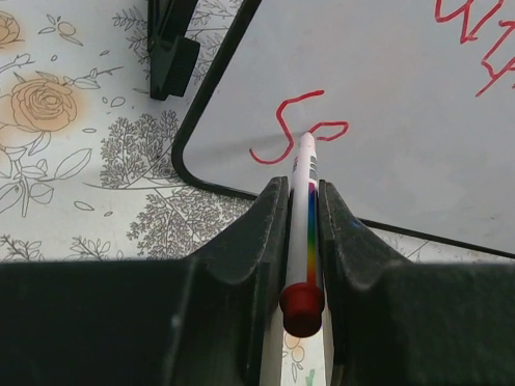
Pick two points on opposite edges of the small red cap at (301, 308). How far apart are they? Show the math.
Real size ≈ 1.1 cm
Edges: (301, 283), (301, 337)
Apparent size = 337 - 283 = 54 px
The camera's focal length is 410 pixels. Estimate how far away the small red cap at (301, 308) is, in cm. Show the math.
Depth = focal length × real size / apparent size = 410 × 1.1 / 54 = 8.4 cm
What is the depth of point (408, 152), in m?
0.232
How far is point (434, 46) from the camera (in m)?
0.186
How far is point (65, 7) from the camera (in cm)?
20.8
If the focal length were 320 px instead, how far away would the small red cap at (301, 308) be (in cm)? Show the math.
Depth = focal length × real size / apparent size = 320 × 1.1 / 54 = 6.5 cm
